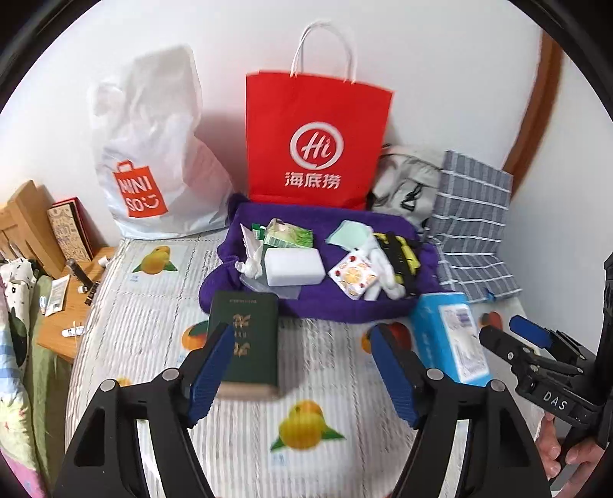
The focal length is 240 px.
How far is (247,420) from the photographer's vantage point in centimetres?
22.7

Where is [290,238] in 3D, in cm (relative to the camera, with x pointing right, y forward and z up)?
(-1.9, 36.8, 4.4)

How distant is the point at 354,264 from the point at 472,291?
0.243m

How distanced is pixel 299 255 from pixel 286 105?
229mm

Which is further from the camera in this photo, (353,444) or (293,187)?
(293,187)

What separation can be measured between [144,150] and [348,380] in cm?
40.4

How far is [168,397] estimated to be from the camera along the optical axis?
61 millimetres

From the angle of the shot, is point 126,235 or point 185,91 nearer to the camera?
point 185,91

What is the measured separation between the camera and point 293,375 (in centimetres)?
27.2

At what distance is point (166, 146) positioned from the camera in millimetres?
241

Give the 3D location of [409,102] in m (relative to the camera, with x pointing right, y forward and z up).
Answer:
(0.229, 0.374, 0.349)

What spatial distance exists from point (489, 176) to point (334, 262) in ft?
1.295

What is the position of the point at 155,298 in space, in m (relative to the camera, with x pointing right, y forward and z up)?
(-0.228, 0.311, -0.050)

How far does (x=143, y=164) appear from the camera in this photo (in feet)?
0.796

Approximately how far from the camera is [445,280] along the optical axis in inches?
14.39

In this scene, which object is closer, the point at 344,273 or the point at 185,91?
the point at 185,91

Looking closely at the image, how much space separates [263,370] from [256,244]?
195 mm

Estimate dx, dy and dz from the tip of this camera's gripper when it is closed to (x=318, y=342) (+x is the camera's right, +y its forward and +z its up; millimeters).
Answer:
(22, 173, -68)

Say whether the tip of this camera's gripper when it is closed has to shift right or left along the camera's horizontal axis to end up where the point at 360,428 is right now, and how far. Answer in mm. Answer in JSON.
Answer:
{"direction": "right", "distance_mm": 71}

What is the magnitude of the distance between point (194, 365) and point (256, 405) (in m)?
0.206

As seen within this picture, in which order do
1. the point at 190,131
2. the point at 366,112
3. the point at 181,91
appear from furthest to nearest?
1. the point at 366,112
2. the point at 190,131
3. the point at 181,91

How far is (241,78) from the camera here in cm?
32.3

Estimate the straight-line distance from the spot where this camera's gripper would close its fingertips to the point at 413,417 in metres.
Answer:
0.081

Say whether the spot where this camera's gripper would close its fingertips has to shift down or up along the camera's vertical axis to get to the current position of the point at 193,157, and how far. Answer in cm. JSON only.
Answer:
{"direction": "up", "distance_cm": 19.0}

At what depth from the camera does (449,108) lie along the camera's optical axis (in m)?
0.373

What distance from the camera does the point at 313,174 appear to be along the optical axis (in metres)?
0.385

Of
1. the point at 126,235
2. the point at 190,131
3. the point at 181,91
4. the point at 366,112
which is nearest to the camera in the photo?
the point at 181,91
